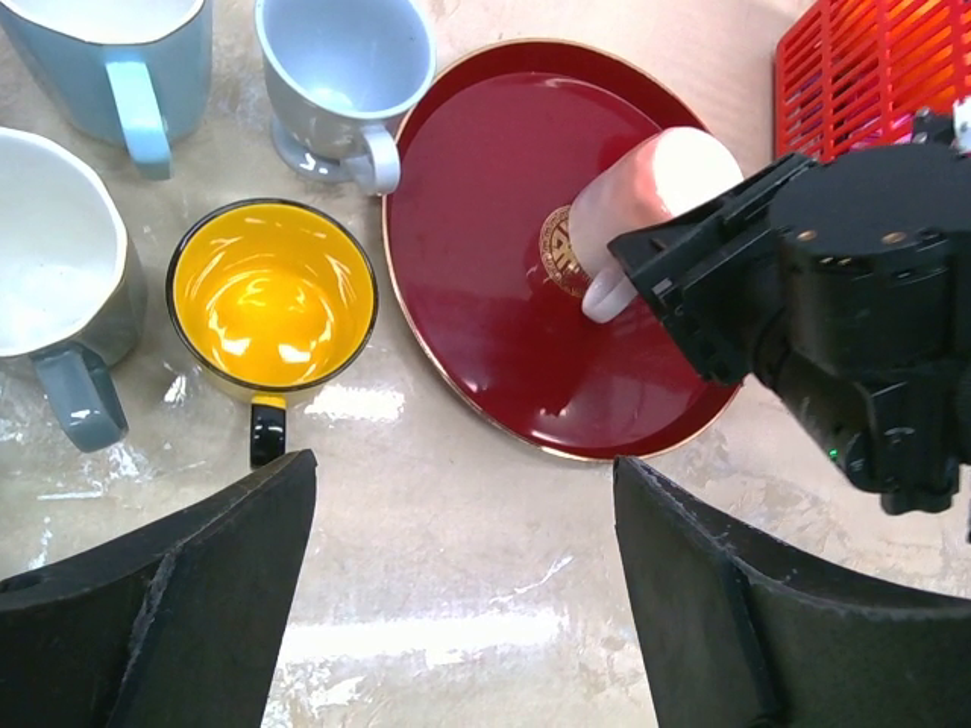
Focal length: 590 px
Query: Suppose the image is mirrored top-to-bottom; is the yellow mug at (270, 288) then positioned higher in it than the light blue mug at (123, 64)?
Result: Yes.
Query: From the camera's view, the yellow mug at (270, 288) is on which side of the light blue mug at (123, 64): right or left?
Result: Right.
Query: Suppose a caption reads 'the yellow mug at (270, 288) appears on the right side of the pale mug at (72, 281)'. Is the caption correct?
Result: Yes.
